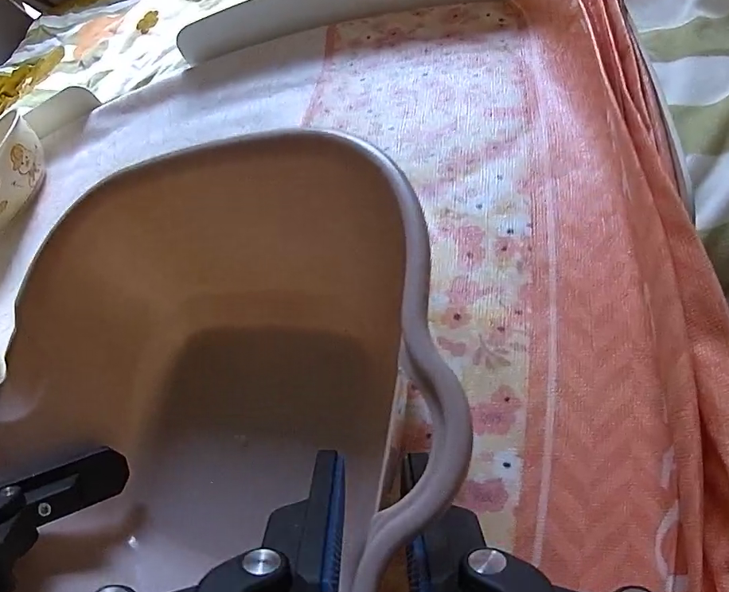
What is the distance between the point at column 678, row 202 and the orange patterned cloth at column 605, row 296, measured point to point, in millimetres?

45 millimetres

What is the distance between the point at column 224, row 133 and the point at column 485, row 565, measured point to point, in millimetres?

250 millimetres

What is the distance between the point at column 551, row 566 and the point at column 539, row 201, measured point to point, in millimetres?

120 millimetres

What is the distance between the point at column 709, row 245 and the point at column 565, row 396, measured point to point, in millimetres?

300 millimetres

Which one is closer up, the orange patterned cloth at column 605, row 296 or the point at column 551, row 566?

Going with the point at column 551, row 566.

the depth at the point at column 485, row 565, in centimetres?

That's 6.9 centimetres.

